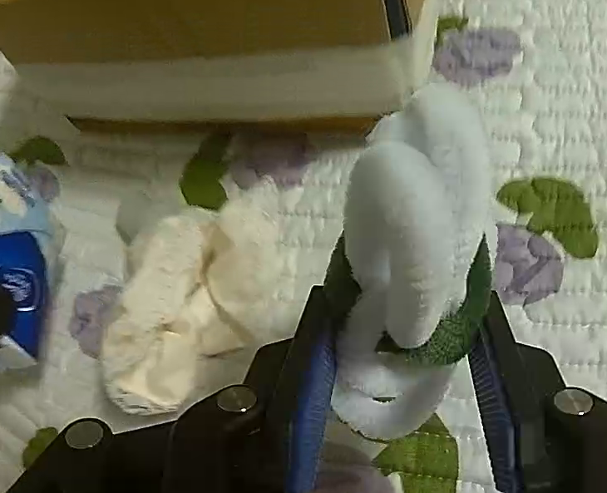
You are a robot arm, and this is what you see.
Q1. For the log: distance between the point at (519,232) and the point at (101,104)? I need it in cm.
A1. ~19 cm.

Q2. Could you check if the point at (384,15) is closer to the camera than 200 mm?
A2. Yes.

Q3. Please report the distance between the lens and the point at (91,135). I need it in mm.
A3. ~264 mm.

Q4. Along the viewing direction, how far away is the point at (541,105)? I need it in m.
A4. ~0.19 m.

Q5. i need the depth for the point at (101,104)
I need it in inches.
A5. ~9 in.

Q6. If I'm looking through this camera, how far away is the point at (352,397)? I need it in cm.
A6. ~12 cm.

